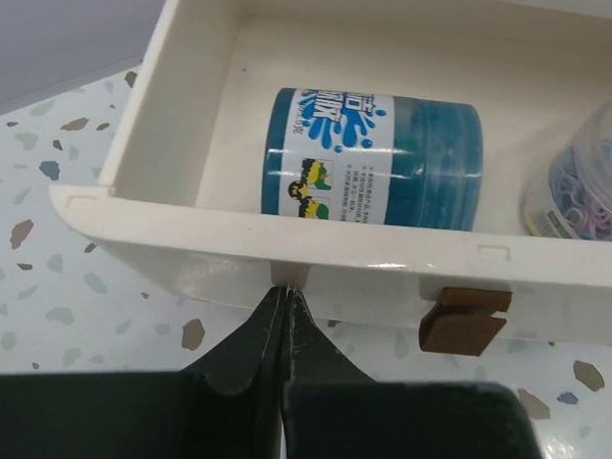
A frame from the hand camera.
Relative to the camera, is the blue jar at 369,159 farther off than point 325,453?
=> yes
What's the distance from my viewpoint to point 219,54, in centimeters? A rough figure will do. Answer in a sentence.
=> Relative to the camera, point 219,54 sits at a depth of 21 centimeters.
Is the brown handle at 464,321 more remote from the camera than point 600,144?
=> no
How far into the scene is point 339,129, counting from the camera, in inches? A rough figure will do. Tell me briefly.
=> In camera coordinates, point 339,129 has a depth of 5 inches.
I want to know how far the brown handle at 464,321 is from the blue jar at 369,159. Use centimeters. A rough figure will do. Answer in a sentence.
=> The estimated distance from the blue jar at 369,159 to the brown handle at 464,321 is 6 centimeters.
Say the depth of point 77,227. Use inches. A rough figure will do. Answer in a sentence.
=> From the viewpoint of this photo, point 77,227 is 5 inches away.
